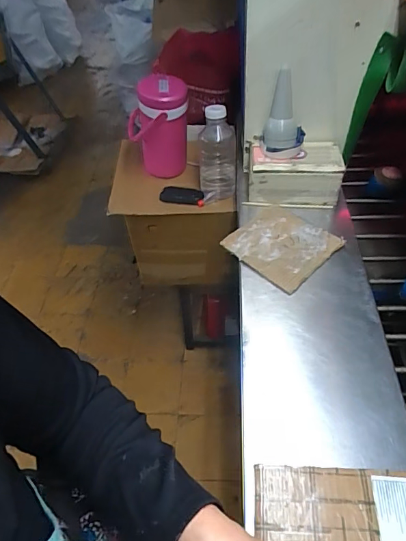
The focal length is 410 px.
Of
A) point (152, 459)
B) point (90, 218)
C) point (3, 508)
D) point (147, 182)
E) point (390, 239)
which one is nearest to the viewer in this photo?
point (3, 508)

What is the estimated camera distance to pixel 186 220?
1.061m

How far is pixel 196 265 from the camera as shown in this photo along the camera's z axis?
3.843 ft

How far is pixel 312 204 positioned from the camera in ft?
2.916

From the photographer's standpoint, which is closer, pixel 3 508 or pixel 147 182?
pixel 3 508

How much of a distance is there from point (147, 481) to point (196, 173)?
95.4 cm

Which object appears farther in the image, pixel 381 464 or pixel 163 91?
pixel 163 91

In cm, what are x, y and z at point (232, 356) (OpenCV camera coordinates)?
(11.0, 31.9, 149.9)

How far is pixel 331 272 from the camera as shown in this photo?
76.2 cm

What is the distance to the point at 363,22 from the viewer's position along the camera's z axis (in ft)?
2.498

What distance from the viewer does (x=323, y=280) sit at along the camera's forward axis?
74.8 centimetres

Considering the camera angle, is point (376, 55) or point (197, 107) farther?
point (197, 107)

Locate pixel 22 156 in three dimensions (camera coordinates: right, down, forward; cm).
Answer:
(-110.3, -69.6, 254.6)

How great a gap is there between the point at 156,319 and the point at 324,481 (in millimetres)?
1251

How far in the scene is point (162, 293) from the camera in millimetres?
1749

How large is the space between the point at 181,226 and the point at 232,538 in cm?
88.7

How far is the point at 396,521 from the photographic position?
47.7cm

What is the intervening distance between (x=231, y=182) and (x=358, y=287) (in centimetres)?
46.9

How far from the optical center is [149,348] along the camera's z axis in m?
1.654

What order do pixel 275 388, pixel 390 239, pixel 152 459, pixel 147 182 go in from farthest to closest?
1. pixel 147 182
2. pixel 390 239
3. pixel 275 388
4. pixel 152 459

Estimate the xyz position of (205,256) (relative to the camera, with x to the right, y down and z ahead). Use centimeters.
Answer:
(0.7, -4.0, 113.9)

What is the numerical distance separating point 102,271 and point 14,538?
1714 mm

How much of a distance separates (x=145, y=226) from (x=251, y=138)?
1.209 feet
